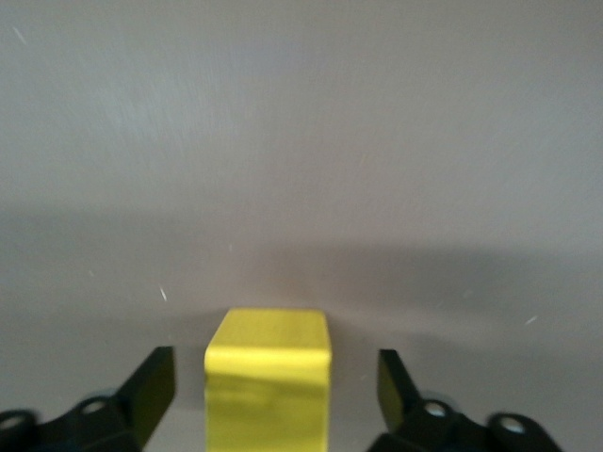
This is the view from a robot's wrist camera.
**Question:** Estimate the distance that separates the yellow block seen at (268, 382) and point (500, 218). Tell me briefly.
**Answer:** Around 138 mm.

**Question:** Is point (167, 104) more than 300 mm from where the picture was taken? Answer yes or no.
**Answer:** no

**Question:** the depth at the yellow block seen at (268, 382)? Tell me briefly.
**Answer:** It's about 138 mm away.

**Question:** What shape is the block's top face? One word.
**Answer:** Trapezoid

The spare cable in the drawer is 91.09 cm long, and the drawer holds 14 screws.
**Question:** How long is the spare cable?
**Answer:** The spare cable is 91.09 cm long.

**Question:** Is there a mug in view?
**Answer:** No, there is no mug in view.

**Question:** please estimate depth for point (280, 135)
Tell me briefly.
**Answer:** Maybe 181 mm.

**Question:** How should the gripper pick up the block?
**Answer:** Center the jaws on either side of the block, then close them gently until it is held firmly.

